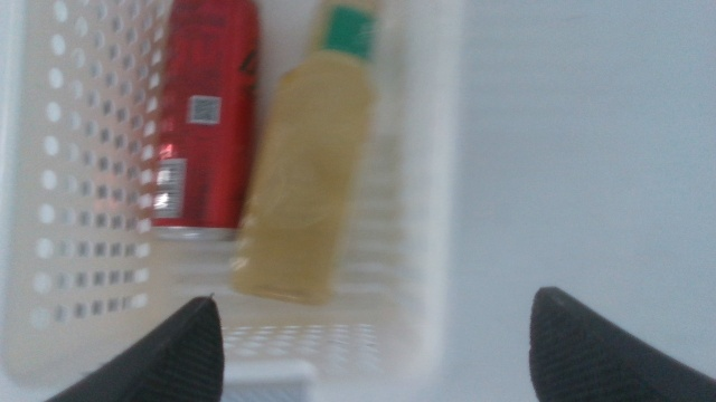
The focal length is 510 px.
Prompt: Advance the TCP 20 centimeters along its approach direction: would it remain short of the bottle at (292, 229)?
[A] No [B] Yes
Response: [A]

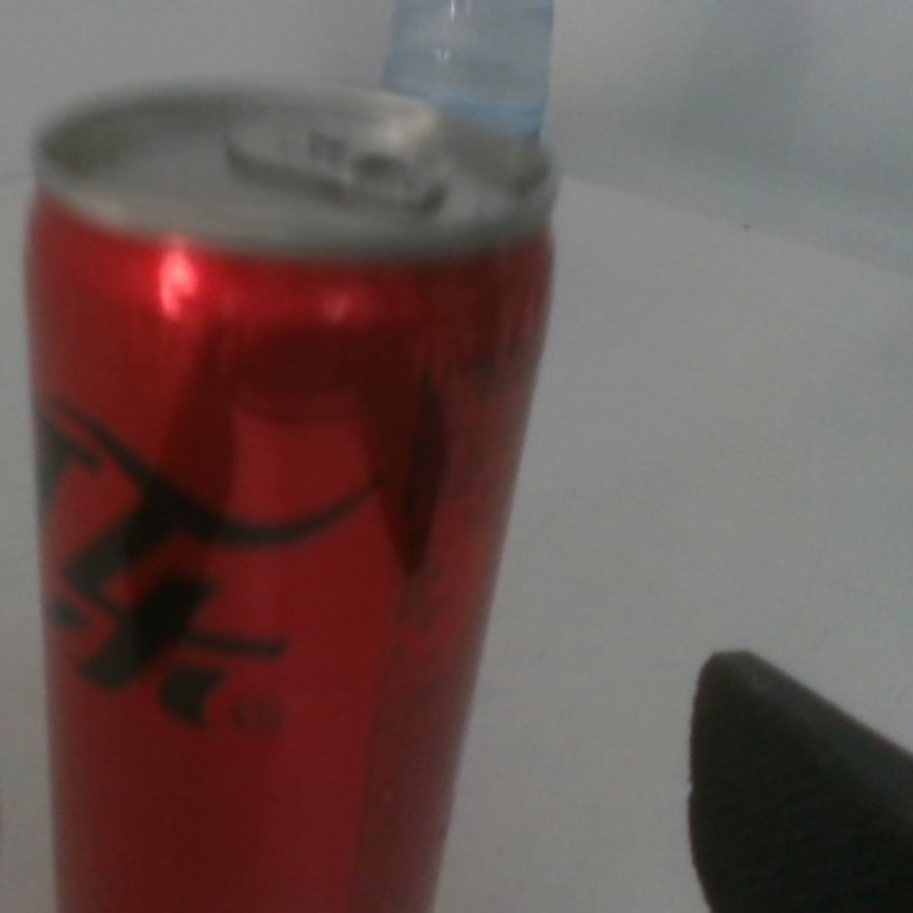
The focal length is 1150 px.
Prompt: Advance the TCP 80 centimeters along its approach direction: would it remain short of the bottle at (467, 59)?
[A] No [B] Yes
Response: [A]

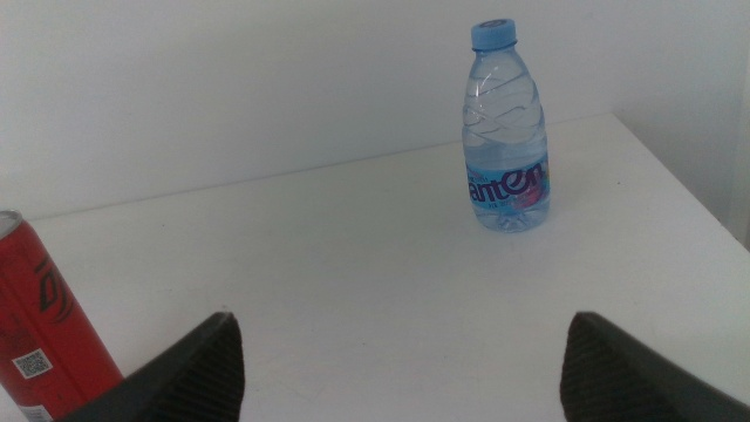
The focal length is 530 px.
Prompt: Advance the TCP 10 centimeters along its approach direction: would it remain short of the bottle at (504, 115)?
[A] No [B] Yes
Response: [B]

